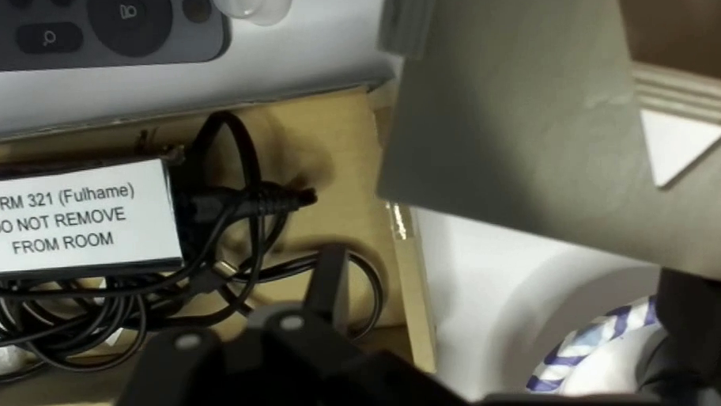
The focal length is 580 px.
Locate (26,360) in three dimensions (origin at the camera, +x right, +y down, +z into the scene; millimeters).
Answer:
(-173, 82, 312)

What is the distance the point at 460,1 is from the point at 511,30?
0.011m

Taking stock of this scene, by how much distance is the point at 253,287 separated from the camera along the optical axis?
26.1 centimetres

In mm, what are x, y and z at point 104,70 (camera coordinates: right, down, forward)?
(-116, -60, 270)

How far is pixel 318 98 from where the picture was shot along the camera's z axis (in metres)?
0.250

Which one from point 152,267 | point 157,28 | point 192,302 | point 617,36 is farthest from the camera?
point 192,302

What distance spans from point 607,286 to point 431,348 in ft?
0.304

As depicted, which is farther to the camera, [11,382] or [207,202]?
[11,382]

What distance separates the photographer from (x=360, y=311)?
0.280 m

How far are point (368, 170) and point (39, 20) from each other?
160 millimetres

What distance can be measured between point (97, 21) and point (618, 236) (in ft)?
0.774

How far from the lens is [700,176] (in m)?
0.116

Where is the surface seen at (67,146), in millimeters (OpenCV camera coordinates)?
(-135, -26, 276)

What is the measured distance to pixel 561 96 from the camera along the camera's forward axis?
0.373 feet

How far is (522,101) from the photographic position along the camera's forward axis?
11.5cm

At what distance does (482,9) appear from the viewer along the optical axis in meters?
0.110

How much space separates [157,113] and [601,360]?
22.9 cm

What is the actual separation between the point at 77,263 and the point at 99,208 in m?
0.026

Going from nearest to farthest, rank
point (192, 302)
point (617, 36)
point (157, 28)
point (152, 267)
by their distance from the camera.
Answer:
point (617, 36), point (152, 267), point (157, 28), point (192, 302)

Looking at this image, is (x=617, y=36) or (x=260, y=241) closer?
(x=617, y=36)

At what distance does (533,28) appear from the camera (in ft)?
0.360

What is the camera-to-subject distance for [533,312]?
27.3 cm

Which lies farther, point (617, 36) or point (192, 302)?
point (192, 302)
